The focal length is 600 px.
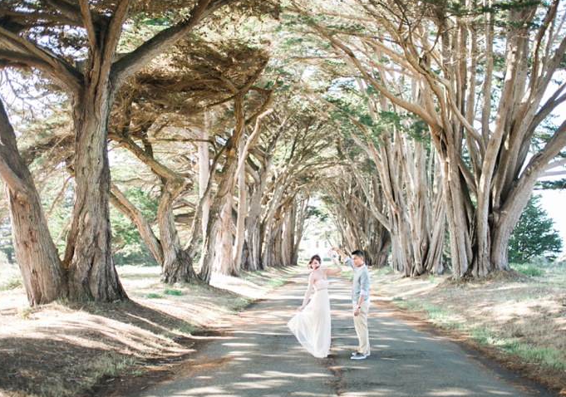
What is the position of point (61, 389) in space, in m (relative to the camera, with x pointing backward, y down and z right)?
(-5.96, 1.89, -2.19)

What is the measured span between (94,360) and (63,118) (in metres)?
9.04

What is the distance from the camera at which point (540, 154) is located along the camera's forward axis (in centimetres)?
1589

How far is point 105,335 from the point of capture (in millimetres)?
8571

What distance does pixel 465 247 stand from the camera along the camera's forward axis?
17.2 metres

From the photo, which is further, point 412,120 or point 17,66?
point 412,120

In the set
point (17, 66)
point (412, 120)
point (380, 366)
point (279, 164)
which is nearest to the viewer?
point (380, 366)

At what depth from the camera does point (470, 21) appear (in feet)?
44.4

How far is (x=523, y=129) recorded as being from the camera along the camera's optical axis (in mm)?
15642

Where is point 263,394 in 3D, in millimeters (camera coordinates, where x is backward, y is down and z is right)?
(-5941, 1966, -190)

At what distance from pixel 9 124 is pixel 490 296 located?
10.6m

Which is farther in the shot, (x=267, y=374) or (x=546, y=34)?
(x=546, y=34)

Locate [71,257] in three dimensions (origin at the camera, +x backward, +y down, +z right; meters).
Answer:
(-10.69, 1.05, -3.72)

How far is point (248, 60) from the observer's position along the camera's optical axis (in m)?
14.8

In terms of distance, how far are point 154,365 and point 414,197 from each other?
1803cm

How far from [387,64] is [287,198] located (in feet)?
70.5

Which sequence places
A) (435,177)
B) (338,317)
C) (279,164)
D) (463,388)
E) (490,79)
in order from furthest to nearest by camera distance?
(279,164)
(435,177)
(490,79)
(338,317)
(463,388)

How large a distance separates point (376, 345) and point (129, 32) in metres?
9.34

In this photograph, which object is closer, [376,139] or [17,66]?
[17,66]

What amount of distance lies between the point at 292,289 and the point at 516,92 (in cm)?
1141

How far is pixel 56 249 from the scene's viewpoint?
10.5m

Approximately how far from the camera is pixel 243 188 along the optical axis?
88.0 ft

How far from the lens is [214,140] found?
21.6m
